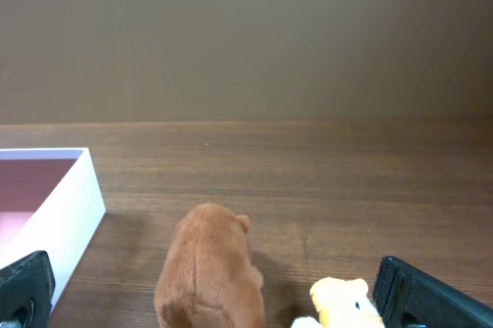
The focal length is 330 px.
- If this photo were mirrored left to right, would the white toy at pixel x=347, y=311 end up on the left half?
(A) yes
(B) no
- (A) yes
- Two claims: the white toy at pixel x=347, y=311 is to the left of the brown plush at pixel x=208, y=292, or the white toy at pixel x=347, y=311 is to the right of the brown plush at pixel x=208, y=292, from the camera's view. Which direction appears in the false claim: right or left?
(A) right
(B) left
- (B) left
